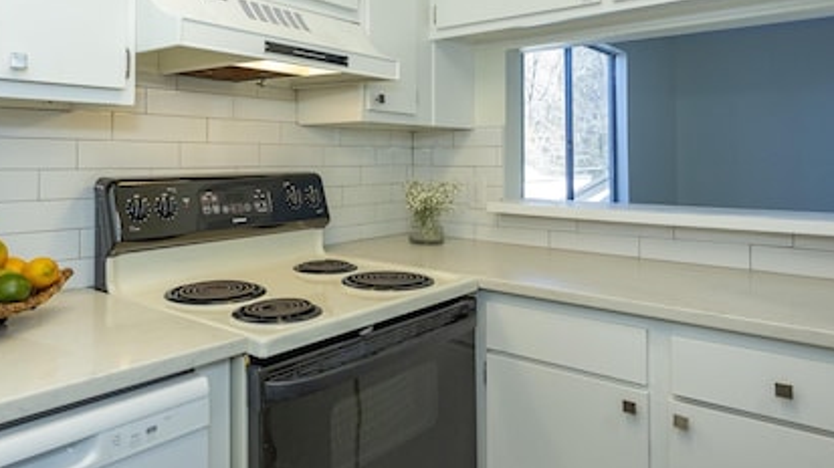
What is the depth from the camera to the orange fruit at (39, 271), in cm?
124.6
